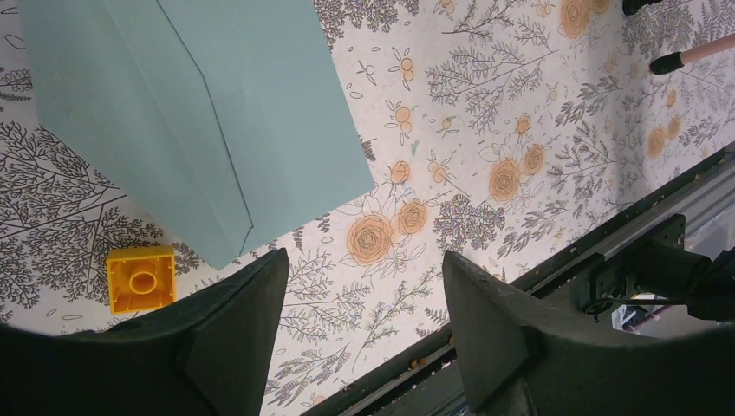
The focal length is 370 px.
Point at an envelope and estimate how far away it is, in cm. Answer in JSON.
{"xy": [190, 95], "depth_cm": 21.5}
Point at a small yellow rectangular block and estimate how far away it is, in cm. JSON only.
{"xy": [141, 268], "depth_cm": 20.3}
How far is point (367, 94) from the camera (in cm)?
26.7
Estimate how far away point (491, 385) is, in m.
0.09
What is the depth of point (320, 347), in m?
0.29
